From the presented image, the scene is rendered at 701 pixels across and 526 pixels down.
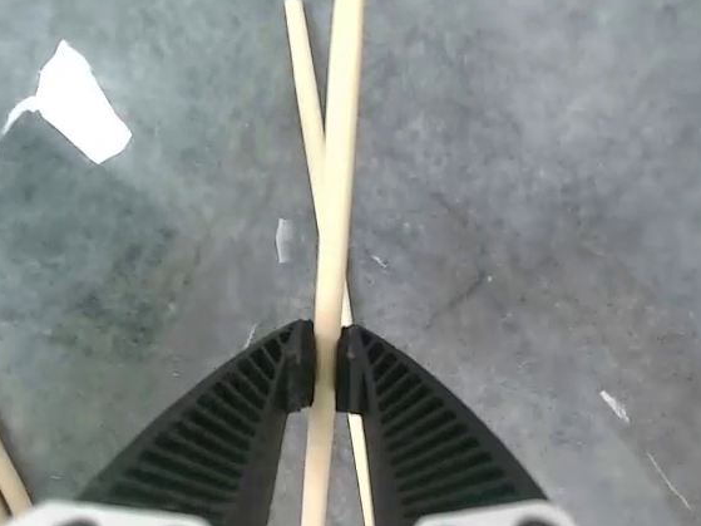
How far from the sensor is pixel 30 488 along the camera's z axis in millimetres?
189

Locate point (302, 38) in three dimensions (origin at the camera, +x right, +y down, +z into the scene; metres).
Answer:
(-0.013, -0.061, 0.154)

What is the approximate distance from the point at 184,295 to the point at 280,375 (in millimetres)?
71

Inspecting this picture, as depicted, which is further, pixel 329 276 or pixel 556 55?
pixel 556 55

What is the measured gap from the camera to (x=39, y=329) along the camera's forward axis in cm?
17.5

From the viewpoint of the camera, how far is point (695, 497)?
7.31 inches

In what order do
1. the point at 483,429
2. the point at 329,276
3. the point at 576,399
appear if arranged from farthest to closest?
1. the point at 576,399
2. the point at 329,276
3. the point at 483,429

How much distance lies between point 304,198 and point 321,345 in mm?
52

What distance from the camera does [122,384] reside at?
17.9 centimetres

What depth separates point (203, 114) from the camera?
0.16 meters

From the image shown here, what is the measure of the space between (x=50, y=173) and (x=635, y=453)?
0.650ft

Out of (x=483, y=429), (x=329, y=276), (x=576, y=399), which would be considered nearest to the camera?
(x=483, y=429)

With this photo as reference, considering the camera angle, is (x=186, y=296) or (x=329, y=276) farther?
(x=186, y=296)

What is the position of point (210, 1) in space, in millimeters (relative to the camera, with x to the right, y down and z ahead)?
(-38, -70, 152)

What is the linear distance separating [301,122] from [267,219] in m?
0.03

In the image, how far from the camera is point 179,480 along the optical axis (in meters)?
0.09

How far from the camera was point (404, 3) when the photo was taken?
152 millimetres

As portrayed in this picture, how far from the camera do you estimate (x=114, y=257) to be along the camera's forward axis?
16.9 centimetres

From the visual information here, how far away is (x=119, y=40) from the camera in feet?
0.51

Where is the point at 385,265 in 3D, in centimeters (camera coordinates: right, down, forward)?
(1.1, 0.1, 16.9)

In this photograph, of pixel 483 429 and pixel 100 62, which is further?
pixel 100 62

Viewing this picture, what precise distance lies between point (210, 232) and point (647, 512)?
0.17 m

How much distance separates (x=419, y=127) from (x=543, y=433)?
10.4 cm
